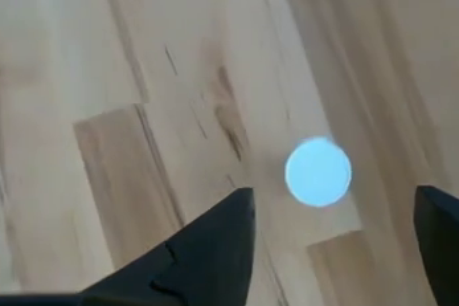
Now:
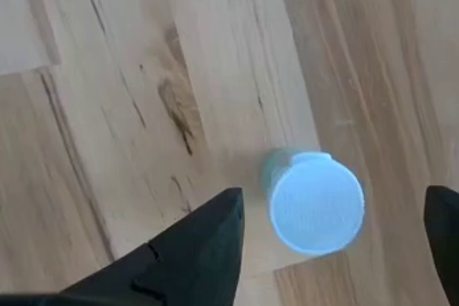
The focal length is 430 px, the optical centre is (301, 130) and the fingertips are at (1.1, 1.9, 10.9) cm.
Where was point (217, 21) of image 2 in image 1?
[254, 61]
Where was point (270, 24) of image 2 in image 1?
[291, 59]
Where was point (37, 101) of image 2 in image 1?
[135, 126]
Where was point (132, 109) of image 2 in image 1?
[197, 126]
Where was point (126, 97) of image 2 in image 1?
[192, 118]
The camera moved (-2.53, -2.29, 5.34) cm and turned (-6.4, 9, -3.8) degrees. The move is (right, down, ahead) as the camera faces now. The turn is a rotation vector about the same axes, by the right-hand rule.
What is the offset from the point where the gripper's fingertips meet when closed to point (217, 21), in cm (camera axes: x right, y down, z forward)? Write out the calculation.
Same point in image 1: (254, 61)
Lens distortion: small
Corrected for the turn = (254, 61) rotated by (6.4, -9, 3.8) degrees = (188, 2)
Disparity in x = 188 − 217 = -29 px
Pixels from centre = 188 − 301 = -113 px
Depth = (focal length × move right − pixels from centre × move ahead) ÷ disparity = (430 × (-2.53) − (-113) × 5.34) ÷ (-29) = (-1087.9 − (-603.42)) ÷ (-29) = -484.48 ÷ (-29) = 16.7 cm
Right of the camera = (x − centre x) × depth ÷ focal length = (217 − 301) × 16.7 ÷ 430 = -3.3 cm
Down from the camera = (y − centre y) × depth ÷ focal length = (21 − 130) × 16.7 ÷ 430 = -4.2 cm
Offset = (right, down, depth) − fingertips = (-3.3, -4.2, 16.7) − (1.1, 1.9, 10.9) = (-4.4, -6.1, 5.8) cm
Between the fingers? no
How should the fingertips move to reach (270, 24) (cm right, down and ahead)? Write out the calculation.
Same point in image 1: (291, 59)
Lens distortion: small
Corrected for the turn = (291, 59) rotated by (6.4, -9, 3.8) degrees = (228, 4)
Disparity in x = 228 − 270 = -42 px
Pixels from centre = 228 − 301 = -73 px
Depth = (focal length × move right − pixels from centre × move ahead) ÷ disparity = (430 × (-2.53) − (-73) × 5.34) ÷ (-42) = (-1087.9 − (-389.82)) ÷ (-42) = -698.08 ÷ (-42) = 16.6 cm
Right of the camera = (x − centre x) × depth ÷ focal length = (270 − 301) × 16.6 ÷ 430 = -1.2 cm
Down from the camera = (y − centre y) × depth ÷ focal length = (24 − 130) × 16.6 ÷ 430 = -4.1 cm
Offset = (right, down, depth) − fingertips = (-1.2, -4.1, 16.6) − (1.1, 1.9, 10.9) = (-2.3, -6.0, 5.7) cm
Between the fingers? no
